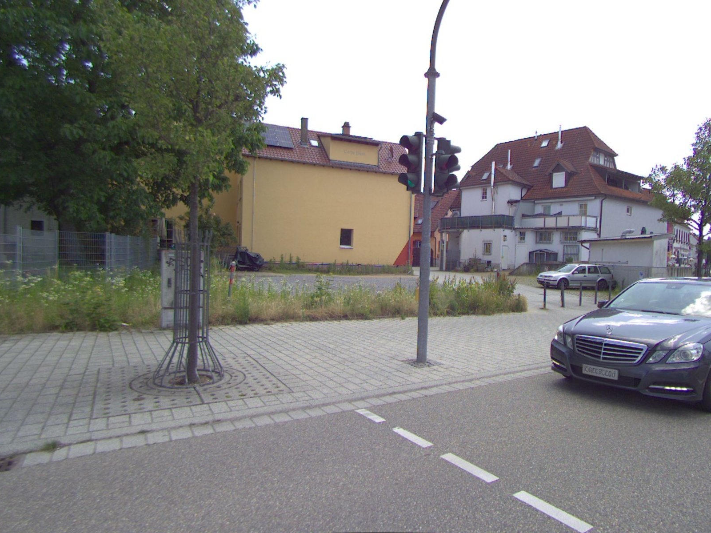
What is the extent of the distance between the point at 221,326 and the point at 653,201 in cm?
1470

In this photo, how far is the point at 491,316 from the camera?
1208cm

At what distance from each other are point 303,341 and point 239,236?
67.6 ft

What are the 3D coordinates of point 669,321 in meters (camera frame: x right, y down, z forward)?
(3.83, 0.65, 5.10)

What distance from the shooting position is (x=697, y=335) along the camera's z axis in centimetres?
486

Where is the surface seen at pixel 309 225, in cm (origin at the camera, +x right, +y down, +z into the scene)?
(-295, -250, 2841)

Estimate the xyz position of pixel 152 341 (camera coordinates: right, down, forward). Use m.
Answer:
(-3.33, 1.19, 7.41)

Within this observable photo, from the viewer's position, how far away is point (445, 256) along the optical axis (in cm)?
4325

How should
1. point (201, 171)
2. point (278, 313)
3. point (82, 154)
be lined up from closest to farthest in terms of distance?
point (201, 171) → point (278, 313) → point (82, 154)

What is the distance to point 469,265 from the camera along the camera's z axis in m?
38.3

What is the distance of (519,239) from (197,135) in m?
38.2

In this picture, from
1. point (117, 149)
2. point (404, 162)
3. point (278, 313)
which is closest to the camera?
point (404, 162)

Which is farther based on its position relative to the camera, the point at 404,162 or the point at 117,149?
the point at 117,149

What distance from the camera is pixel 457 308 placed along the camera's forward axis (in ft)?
43.2

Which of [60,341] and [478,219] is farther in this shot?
[478,219]

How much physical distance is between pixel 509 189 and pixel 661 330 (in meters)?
38.3

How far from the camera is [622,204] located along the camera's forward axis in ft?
127

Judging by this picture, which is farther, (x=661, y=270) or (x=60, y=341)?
(x=661, y=270)

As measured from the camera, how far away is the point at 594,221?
120 ft

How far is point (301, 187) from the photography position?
92.3 feet

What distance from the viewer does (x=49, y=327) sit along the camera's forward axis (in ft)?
27.1

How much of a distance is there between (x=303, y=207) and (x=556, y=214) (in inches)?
885

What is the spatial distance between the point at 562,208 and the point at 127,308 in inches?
1517
